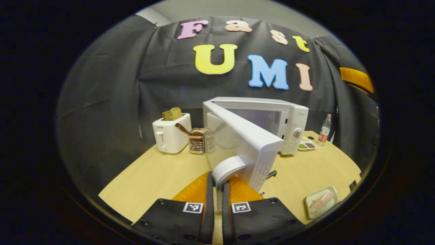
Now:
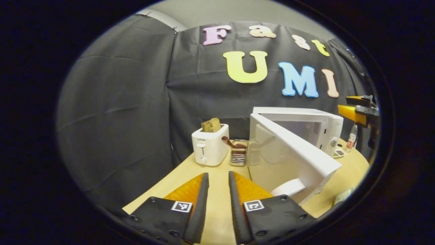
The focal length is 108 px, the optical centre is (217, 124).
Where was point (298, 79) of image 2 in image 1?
[267, 71]
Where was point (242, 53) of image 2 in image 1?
[212, 46]
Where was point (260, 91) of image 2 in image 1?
[227, 82]
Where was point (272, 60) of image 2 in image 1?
[242, 53]
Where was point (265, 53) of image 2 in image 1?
[235, 46]
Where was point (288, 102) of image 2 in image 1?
[254, 93]
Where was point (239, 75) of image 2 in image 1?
[206, 66]
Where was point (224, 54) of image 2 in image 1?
[194, 47]
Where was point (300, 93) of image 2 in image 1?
[268, 85]
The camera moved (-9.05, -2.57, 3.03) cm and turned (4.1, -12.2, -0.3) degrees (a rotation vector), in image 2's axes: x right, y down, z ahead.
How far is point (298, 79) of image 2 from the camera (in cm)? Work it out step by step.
Match in image 1: (267, 71)
Lens distortion: too large to triangulate
Depth by eye ~ 62.0 cm
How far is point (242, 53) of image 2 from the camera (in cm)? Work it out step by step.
Match in image 1: (212, 46)
Lens distortion: too large to triangulate
Depth by eye ~ 68.1 cm
